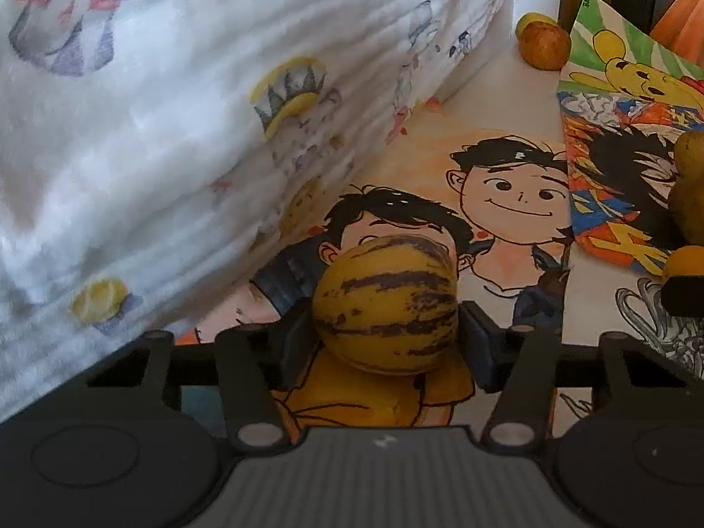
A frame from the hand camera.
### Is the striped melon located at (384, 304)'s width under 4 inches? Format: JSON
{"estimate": true}

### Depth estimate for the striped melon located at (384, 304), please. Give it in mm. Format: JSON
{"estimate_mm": 124}

